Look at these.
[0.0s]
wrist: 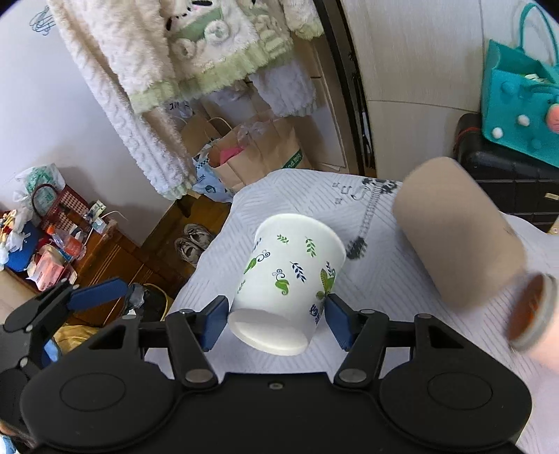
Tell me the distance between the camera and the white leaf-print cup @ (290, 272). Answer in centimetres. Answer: 13.1 cm
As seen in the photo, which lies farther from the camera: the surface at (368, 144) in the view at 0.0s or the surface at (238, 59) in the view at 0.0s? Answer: the surface at (368, 144) in the view at 0.0s
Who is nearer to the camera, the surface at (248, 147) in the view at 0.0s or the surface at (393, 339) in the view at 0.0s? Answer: the surface at (393, 339) in the view at 0.0s
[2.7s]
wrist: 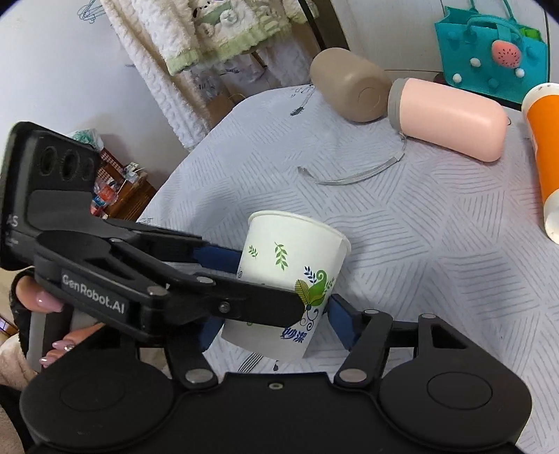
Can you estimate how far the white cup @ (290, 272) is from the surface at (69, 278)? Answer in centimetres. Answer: 9.9 cm
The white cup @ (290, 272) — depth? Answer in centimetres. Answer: 12.5 cm
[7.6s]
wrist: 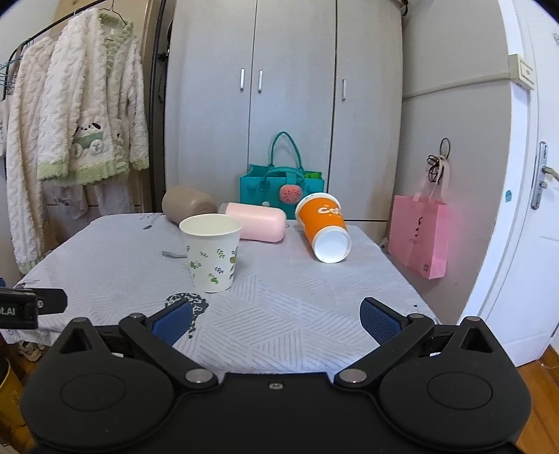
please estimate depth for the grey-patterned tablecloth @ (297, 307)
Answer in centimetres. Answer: 29.2 cm
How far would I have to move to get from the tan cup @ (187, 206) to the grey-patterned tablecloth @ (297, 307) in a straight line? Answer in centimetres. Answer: 27.2 cm
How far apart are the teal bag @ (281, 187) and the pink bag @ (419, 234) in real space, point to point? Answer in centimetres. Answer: 53.3 cm
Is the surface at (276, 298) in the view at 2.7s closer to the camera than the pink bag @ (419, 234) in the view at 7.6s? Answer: yes
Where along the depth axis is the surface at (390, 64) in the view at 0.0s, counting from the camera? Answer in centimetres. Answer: 51.9 cm
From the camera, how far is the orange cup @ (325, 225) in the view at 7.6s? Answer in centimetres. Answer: 39.4 cm
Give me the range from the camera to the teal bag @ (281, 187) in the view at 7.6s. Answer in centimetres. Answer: 86.9 cm
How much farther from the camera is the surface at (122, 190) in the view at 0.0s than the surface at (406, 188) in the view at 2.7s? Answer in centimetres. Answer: 92.0 cm
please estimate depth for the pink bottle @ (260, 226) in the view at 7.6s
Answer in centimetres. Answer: 43.5 cm
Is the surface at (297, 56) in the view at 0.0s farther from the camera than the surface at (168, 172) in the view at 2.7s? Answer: no
